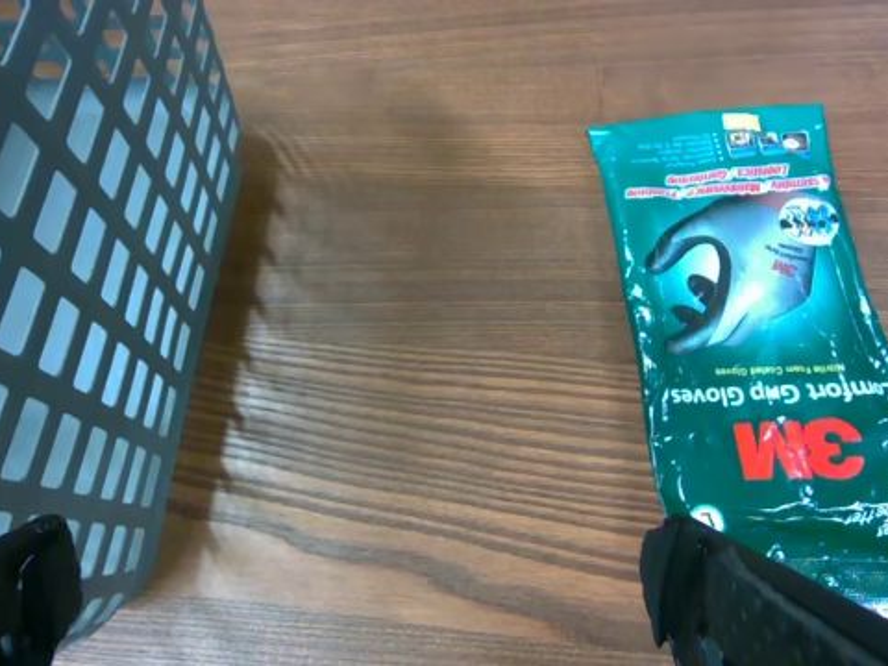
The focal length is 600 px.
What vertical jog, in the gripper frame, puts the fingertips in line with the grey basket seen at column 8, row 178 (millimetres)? up: 36mm
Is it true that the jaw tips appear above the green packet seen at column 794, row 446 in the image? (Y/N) N
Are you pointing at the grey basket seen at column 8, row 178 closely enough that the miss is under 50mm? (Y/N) N
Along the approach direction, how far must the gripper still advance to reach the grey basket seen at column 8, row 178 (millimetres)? 109mm
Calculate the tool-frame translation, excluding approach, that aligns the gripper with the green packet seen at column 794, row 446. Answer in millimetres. right: 217mm / down: 113mm
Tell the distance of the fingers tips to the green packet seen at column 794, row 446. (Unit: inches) 11.9in
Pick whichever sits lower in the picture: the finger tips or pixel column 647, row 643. pixel column 647, row 643
